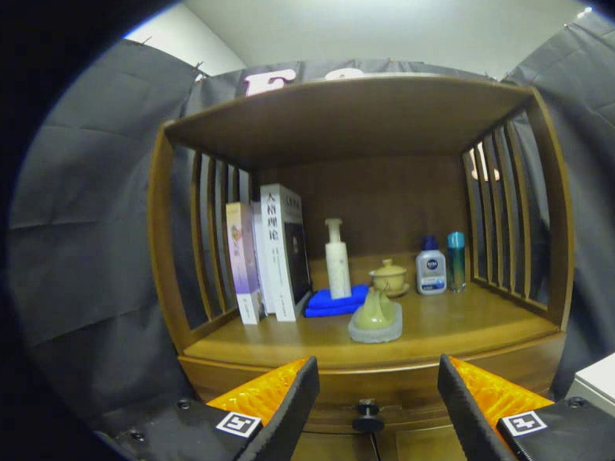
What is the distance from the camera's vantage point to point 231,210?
1.428 ft

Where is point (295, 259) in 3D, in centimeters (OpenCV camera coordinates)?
(-2.4, 6.2, 48.7)

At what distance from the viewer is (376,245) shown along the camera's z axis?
574 millimetres

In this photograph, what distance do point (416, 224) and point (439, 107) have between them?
328mm

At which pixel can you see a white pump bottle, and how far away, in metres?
(337, 261), 0.492 metres

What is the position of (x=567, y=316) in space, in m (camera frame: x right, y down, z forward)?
(0.308, 0.114, 0.172)

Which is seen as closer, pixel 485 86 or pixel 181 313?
pixel 485 86

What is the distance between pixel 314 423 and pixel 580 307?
3.218ft

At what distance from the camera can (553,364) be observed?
0.519 ft

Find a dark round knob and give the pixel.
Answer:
(367, 416)

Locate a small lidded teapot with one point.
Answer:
[389, 277]

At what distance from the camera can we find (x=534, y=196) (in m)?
0.76

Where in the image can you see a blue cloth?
(334, 302)

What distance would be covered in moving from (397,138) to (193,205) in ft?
1.31

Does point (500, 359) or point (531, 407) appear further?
point (500, 359)

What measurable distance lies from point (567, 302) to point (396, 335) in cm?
23.3

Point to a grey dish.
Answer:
(375, 320)

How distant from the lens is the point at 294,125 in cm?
39.4

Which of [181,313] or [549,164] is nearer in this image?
[549,164]

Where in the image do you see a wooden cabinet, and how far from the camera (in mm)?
(361, 203), 588 mm

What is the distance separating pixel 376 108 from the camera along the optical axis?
333 millimetres

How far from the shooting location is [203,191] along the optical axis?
0.47 m

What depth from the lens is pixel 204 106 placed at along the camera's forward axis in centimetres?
106.4
